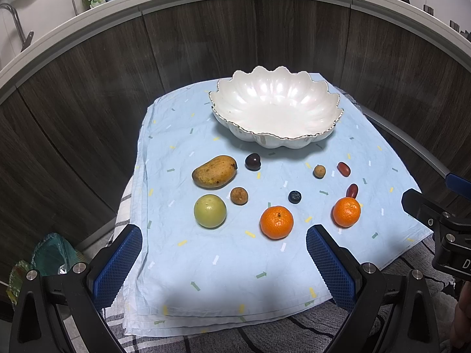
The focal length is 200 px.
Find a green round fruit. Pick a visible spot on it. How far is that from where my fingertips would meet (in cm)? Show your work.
Where the fingertips would meet: at (223, 220), depth ≈ 13.1 cm
Green round fruit: at (209, 208), depth ≈ 26.6 cm
Forward = object depth - fingertip depth = 26.6 - 13.1 = 13.5 cm
Right of the fingertips ≈ -2.0 cm
Down from the fingertips ≈ 1.9 cm
Total distance = √(forward² + right² + down²) = √(13.5² + (-2.0)² + 1.9²) = 13.8 cm
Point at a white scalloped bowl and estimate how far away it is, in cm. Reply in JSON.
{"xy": [275, 108], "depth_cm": 45.0}
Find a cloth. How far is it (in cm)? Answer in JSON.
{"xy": [193, 280], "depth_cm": 23.6}
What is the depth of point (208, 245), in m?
0.270
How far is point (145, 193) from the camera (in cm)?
33.3
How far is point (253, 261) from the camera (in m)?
0.248
